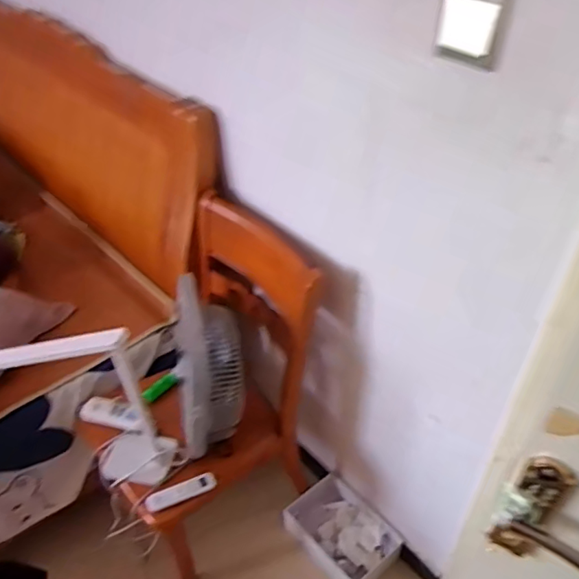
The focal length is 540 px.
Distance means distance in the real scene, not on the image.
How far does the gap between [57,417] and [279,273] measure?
67.8cm

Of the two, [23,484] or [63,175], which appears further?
[63,175]

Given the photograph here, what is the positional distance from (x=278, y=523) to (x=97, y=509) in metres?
0.505

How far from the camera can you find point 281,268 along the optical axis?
1.376 m

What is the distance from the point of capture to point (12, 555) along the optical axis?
139.9 centimetres

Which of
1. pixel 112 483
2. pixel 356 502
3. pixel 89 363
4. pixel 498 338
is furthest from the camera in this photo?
pixel 356 502

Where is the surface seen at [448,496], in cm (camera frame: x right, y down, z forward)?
(37.2, 48.6, 120.8)

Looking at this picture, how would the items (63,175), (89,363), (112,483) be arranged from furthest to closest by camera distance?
1. (63,175)
2. (89,363)
3. (112,483)

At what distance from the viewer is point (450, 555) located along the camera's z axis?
1.257 meters

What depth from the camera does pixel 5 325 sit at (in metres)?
1.444

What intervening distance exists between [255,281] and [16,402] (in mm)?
649

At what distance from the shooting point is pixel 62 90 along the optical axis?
5.619 feet

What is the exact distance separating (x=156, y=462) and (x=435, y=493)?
2.165 feet

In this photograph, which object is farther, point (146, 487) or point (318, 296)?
point (146, 487)

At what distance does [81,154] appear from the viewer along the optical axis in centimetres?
173.5

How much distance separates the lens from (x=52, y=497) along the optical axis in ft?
4.789

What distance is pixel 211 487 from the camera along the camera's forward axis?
1206 millimetres

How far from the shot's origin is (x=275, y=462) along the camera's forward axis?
1.525 metres

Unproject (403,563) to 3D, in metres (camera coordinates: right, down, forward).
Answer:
(0.313, 0.752, 1.400)

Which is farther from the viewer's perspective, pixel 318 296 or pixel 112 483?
pixel 112 483

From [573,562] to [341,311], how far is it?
67.7 centimetres

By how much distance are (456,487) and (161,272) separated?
3.256ft

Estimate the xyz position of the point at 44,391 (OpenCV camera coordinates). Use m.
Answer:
(-0.606, 0.258, 1.369)
